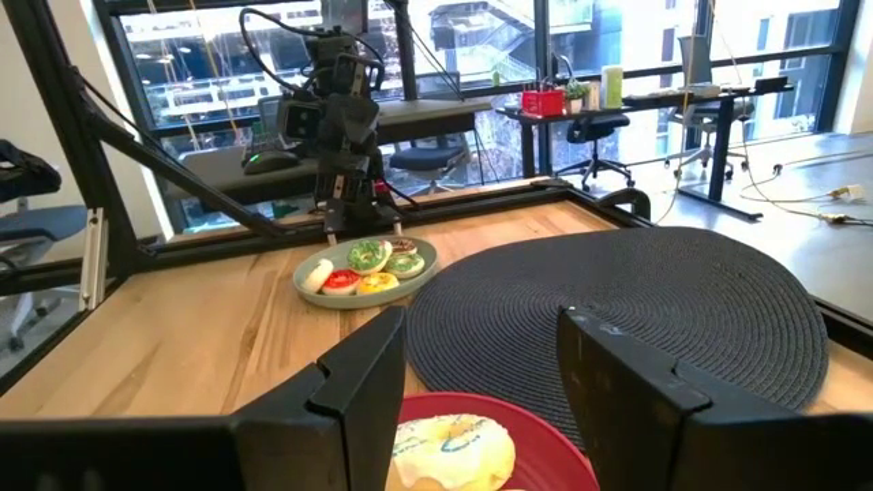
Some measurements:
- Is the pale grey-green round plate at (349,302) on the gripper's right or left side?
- For the pale grey-green round plate at (349,302), it's left.
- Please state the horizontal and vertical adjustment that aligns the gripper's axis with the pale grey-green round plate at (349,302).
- To line the gripper up with the pale grey-green round plate at (349,302) in its own frame, it should move 11.5 centimeters left and 17.5 centimeters down.
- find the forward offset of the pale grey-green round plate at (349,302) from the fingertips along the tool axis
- 34.6 centimeters more.
